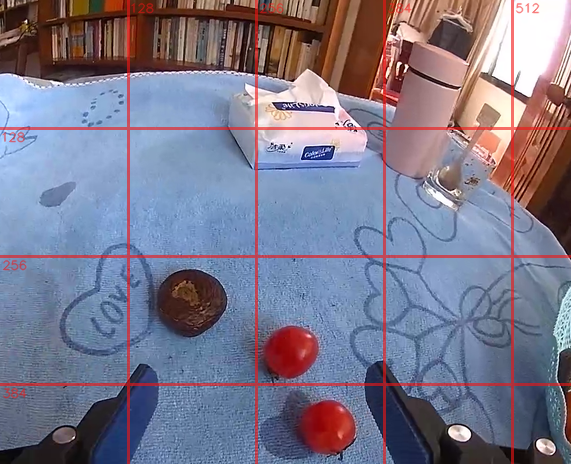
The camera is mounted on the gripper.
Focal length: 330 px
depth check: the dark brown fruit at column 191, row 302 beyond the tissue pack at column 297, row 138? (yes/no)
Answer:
No
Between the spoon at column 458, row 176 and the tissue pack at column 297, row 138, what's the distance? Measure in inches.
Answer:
7.6 in
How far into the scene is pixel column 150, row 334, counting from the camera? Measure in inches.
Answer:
6.5 in
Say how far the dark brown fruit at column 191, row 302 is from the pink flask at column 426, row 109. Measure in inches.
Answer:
12.2 in
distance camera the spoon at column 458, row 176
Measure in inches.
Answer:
13.5 in
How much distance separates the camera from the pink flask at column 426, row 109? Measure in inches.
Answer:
12.6 in
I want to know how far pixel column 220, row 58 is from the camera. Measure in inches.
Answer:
48.1 in
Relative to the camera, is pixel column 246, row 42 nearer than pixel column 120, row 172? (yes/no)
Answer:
No
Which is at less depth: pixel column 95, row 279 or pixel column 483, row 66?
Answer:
Pixel column 95, row 279
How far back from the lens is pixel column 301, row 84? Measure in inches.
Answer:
13.7 in
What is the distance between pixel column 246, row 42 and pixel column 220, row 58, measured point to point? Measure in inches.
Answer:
5.4 in
